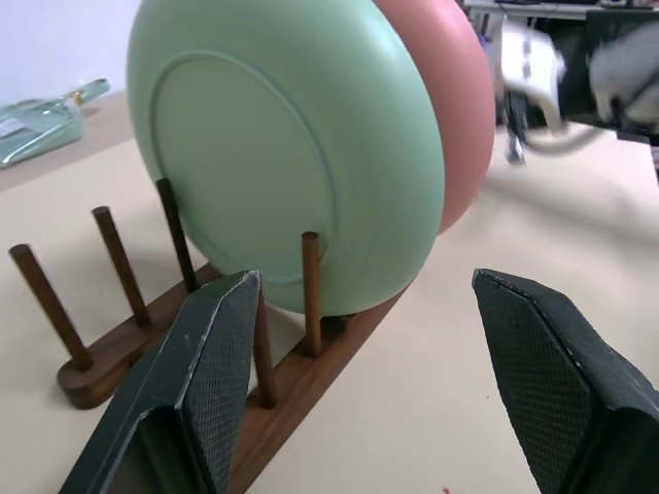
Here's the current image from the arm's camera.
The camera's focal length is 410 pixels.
distant one of the point at column 478, row 282, the point at column 381, row 196 ... point at column 381, row 196
distant one of the point at column 126, row 275, the point at column 165, row 27 ... point at column 126, row 275
distant one of the point at column 252, row 210, the point at column 238, row 321 ... point at column 252, row 210
measured depth of the point at column 144, row 20 (cm) ... 18.4
est. distance the point at column 478, row 282 to the point at column 381, row 196 (cm) ... 7.0
true distance the point at column 252, row 210 to the point at column 126, row 275 (cm) ... 8.2
